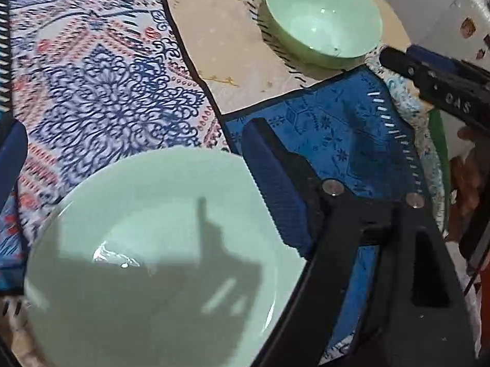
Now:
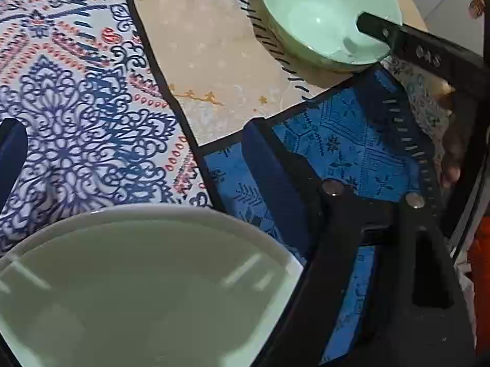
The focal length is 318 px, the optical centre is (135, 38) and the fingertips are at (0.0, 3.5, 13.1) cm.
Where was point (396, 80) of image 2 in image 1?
[379, 78]
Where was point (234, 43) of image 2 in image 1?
[247, 43]
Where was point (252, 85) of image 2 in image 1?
[260, 74]
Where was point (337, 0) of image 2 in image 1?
[329, 13]
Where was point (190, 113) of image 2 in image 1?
[214, 91]
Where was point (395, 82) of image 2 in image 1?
[379, 79]
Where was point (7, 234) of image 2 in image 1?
[71, 178]
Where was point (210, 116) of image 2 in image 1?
[230, 94]
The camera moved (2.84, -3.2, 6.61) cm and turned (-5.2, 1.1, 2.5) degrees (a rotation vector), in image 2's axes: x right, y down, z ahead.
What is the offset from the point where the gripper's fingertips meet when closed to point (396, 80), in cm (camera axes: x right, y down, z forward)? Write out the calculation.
In image 1: (379, 78)
Lens distortion: too large to triangulate
Depth by eye ~ 22.2 cm
Right of the camera ~ 24.6 cm
Down from the camera ~ 4.0 cm
From the fingertips = (right, down, depth) - fingertips = (24.6, 4.0, 22.2) - (0.0, 3.5, 13.1) = (24.6, 0.5, 9.1) cm
Between the fingers? no
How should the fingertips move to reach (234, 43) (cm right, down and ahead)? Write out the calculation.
In image 1: (247, 43)
Lens distortion: small
Corrected for the turn = (247, 43) rotated by (5.2, -1.1, -2.5) degrees = (240, 9)
Shift in y = 9 - 43 = -34 px
Pixels from centre = 9 - 38 = -29 px
Depth = (focal length * move down - pixels from centre * move ahead) / shift = (318 * (-3.2) - (-29) * 6.61) / (-34) = (-1017.6 - (-191.69)) / (-34) = -825.91 / (-34) = 24.3 cm
Right of the camera ~ 7.9 cm
Down from the camera ~ 0.4 cm
From the fingertips = (right, down, depth) - fingertips = (7.9, 0.4, 24.3) - (0.0, 3.5, 13.1) = (7.9, -3.1, 11.2) cm
Between the fingers? no
